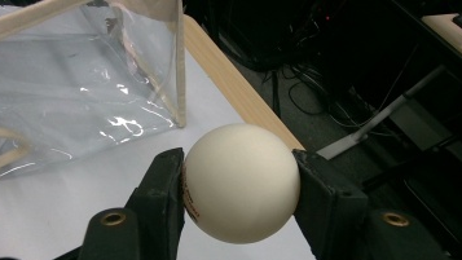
<question>Who is nearer to the camera, the white ball or the bag? Answer in JSON.</question>
<answer>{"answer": "white ball"}</answer>
<question>Between the white ball near column 240, row 173 and the bag near column 62, row 67, what's the distance, in inches? Roughly is fine. Answer in JSON.</question>
<answer>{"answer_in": 15}</answer>
<question>Does the width of the white ball exceed 0.9 inches? Answer in JSON.</question>
<answer>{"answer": true}</answer>
